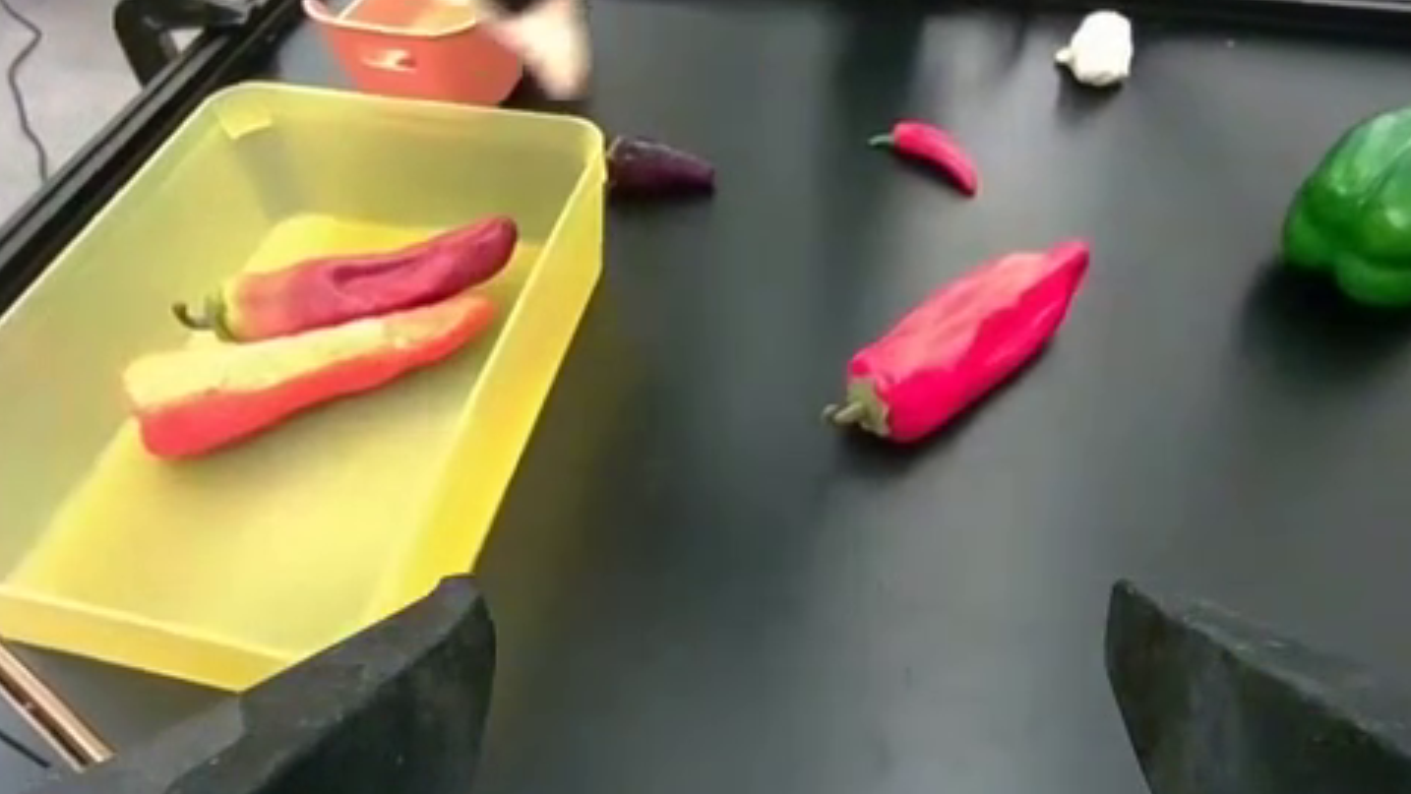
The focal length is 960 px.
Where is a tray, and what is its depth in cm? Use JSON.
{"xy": [190, 571], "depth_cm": 35.2}
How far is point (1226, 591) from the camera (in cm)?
33.6
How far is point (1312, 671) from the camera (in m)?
0.080
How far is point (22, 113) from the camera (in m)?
2.087
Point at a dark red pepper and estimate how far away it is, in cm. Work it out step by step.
Pixel: (963, 340)
Edges: (930, 296), (996, 383)
Size in pixels = √((996 − 930)² + (383 − 296)²) = 109 px
True size ≈ 4.3 cm
Depth = focal length × true size / size in pixels = 960 × 4.3 / 109 = 37.9 cm
